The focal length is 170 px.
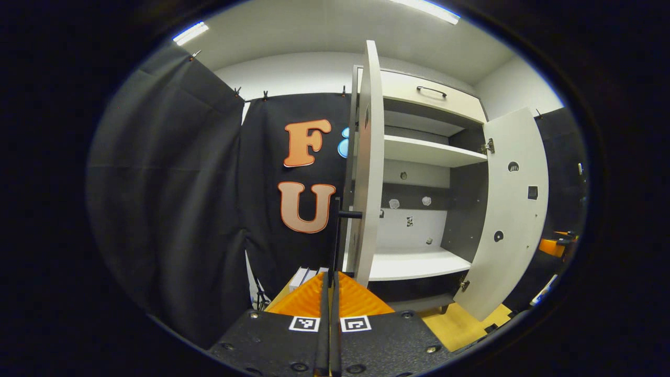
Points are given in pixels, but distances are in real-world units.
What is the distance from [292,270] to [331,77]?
4.583 ft

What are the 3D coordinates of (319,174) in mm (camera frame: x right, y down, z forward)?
(-67, -91, 820)

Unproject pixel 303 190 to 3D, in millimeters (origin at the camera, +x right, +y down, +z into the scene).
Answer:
(-150, 3, 830)

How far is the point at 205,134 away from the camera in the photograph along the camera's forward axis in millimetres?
631

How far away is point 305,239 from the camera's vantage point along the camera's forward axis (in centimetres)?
84.3

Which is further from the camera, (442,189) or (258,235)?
(258,235)

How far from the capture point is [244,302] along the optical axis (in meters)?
0.808

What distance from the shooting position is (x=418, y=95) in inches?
12.47

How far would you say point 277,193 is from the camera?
0.845 m

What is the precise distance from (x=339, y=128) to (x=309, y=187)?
378mm

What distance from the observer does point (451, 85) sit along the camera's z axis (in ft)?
1.019

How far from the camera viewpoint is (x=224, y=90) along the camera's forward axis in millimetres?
682

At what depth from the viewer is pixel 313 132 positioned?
0.817 m

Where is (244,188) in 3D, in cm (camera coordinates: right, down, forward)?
(-50.0, -1.0, 84.9)

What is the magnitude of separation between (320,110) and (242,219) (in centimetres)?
82.0

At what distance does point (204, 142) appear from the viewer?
634mm

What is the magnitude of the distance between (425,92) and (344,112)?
0.553m

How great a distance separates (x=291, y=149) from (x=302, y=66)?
2.596 ft

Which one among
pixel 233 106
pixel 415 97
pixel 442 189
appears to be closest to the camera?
pixel 415 97

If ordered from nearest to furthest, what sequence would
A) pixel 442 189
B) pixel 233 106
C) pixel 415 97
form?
pixel 415 97
pixel 442 189
pixel 233 106

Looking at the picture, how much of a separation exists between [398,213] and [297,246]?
1.872 ft

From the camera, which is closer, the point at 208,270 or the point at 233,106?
the point at 208,270

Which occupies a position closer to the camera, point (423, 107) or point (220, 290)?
point (423, 107)
